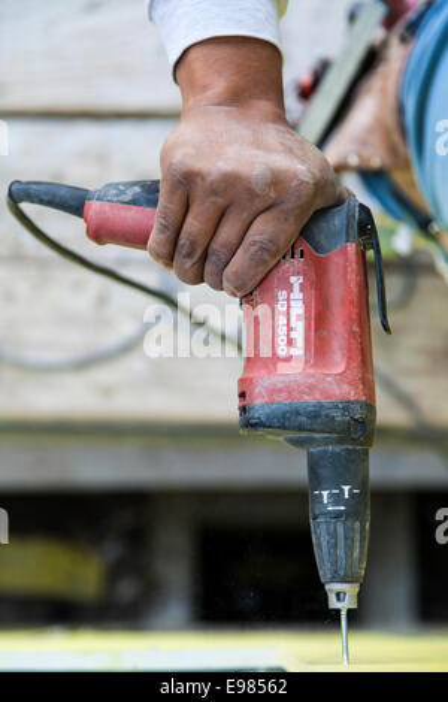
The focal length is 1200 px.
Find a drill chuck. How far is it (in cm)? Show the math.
Position in the image: (339, 519)
Opposite edges: (338, 447), (344, 608)
Size in pixels = sqrt((344 - 338)^2 + (608 - 447)^2) = 161 px
Actual size ≈ 10.3 cm
Distance from the camera = focal length * actual size / size in pixels = 1200 * 10.3 / 161 = 76.8 cm
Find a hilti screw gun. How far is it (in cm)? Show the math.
Position in the image: (296, 360)
Opposite edges: (148, 181), (345, 660)
Size in pixels = sqrt((345 - 148)^2 + (660 - 181)^2) = 518 px
Actual size ≈ 33.5 cm
Distance from the camera = focal length * actual size / size in pixels = 1200 * 33.5 / 518 = 77.6 cm
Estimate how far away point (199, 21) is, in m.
0.768
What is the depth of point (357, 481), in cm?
77.0
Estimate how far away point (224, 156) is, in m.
0.738
